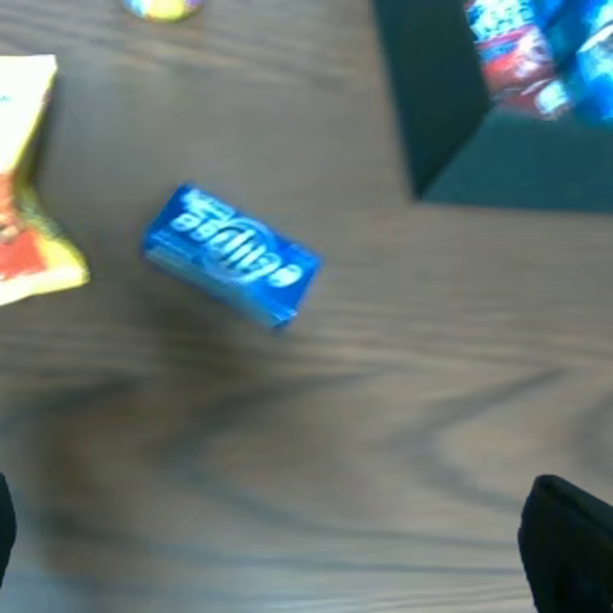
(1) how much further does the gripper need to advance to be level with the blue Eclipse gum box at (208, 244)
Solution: 168 mm more.
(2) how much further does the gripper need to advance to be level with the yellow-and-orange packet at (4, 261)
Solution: 142 mm more.
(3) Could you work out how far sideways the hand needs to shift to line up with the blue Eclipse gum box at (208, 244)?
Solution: Roughly 24 mm to the left.
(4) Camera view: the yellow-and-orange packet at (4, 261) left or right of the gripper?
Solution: Easy: left.
